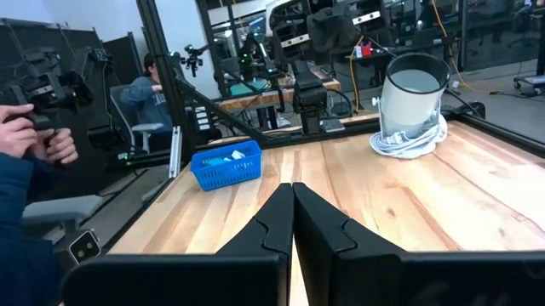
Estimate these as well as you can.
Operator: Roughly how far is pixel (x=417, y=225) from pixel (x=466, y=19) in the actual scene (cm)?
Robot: 531.3 centimeters
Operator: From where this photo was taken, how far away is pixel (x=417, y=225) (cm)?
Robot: 36.8 centimeters
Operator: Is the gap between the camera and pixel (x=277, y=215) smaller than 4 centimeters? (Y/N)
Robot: N
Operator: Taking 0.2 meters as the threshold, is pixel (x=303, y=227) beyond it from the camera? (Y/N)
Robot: N
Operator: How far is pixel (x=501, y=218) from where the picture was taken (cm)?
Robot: 35.1 centimeters
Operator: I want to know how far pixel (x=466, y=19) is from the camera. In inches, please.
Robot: 168.9 inches
